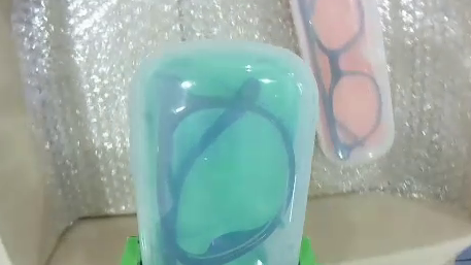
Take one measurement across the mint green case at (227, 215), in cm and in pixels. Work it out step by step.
Physical size ≈ 5.7 cm
Edges: (138, 215), (304, 215)
Size in pixels = 304 - 138 = 166 px
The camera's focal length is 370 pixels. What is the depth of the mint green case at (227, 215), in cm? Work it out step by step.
Depth = focal length × physical size / size in pixels = 370 × 5.7 / 166 = 12.7 cm
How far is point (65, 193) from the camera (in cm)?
28.8
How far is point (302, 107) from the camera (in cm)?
11.9
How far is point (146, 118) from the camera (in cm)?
11.2
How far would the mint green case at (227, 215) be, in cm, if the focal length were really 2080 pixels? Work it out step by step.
Depth = focal length × physical size / size in pixels = 2080 × 5.7 / 166 = 71.4 cm
